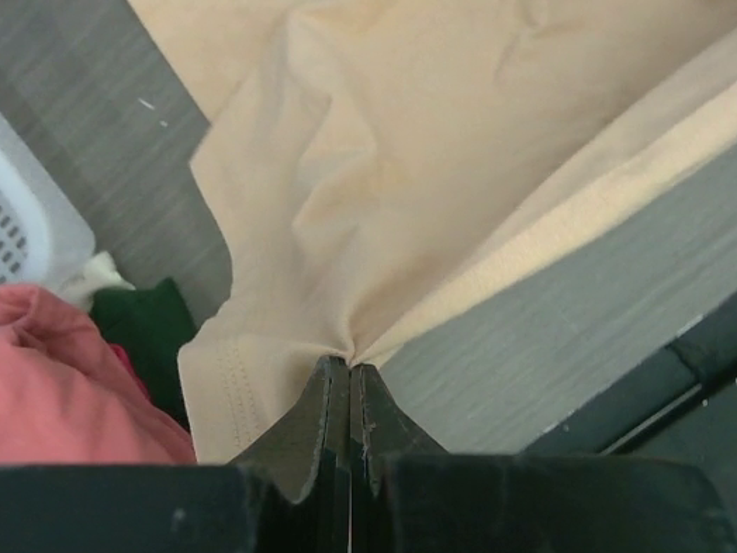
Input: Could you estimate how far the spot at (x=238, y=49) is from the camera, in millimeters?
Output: 361 mm
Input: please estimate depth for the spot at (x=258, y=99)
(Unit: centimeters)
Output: 35.1 cm
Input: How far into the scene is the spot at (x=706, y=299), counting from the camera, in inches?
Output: 13.1 in
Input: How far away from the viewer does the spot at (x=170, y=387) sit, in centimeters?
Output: 34.9 cm
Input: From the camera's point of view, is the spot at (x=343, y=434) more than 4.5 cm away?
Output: yep
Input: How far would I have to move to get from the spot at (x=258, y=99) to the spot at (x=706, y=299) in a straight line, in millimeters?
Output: 301 mm
